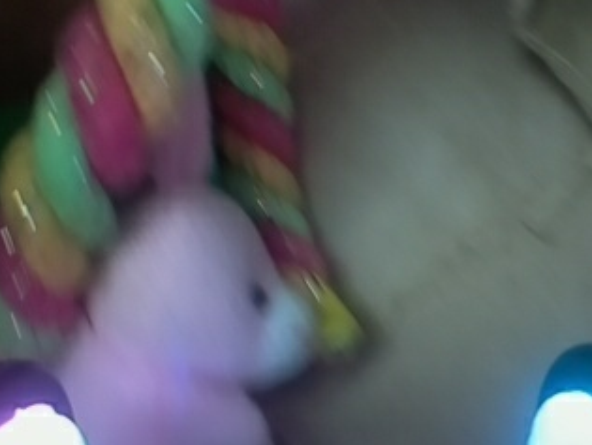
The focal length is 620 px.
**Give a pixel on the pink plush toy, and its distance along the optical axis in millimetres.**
(x=179, y=374), 105 millimetres

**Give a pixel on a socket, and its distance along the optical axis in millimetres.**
Not found

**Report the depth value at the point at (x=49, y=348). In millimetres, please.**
107 millimetres

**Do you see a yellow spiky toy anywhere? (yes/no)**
No

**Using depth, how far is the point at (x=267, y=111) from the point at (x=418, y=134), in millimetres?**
38 millimetres

